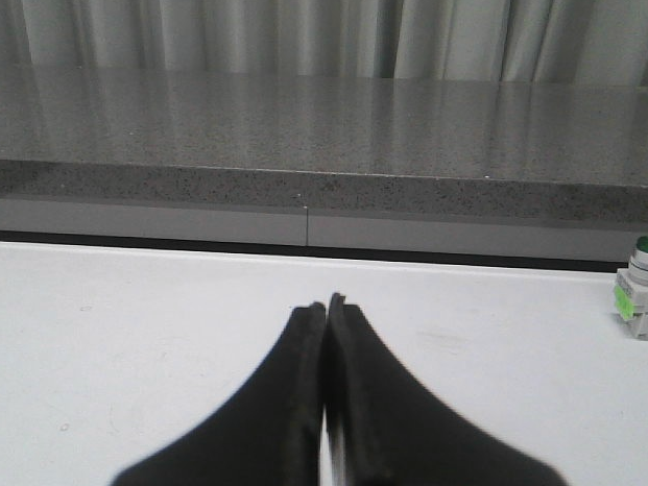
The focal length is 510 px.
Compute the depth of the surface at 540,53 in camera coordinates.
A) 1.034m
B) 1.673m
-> A) 1.034m
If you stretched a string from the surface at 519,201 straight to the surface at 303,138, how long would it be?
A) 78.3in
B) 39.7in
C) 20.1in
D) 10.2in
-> D) 10.2in
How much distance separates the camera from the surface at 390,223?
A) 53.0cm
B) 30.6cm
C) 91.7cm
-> A) 53.0cm
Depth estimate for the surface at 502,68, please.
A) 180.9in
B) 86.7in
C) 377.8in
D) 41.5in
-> D) 41.5in
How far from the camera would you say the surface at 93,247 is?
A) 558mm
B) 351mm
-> A) 558mm
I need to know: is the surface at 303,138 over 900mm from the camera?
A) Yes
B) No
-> B) No
